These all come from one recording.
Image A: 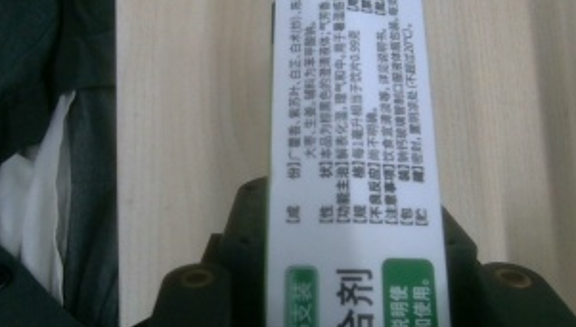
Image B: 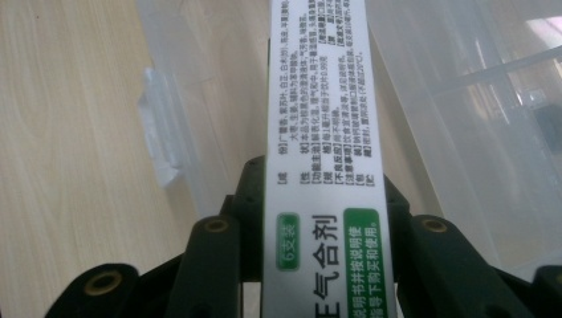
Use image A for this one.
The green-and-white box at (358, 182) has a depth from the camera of 7.6cm.
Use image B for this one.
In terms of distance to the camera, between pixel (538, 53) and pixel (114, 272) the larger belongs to pixel (538, 53).
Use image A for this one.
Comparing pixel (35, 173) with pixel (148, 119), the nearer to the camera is pixel (148, 119).
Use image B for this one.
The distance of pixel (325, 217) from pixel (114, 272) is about 4.8cm.
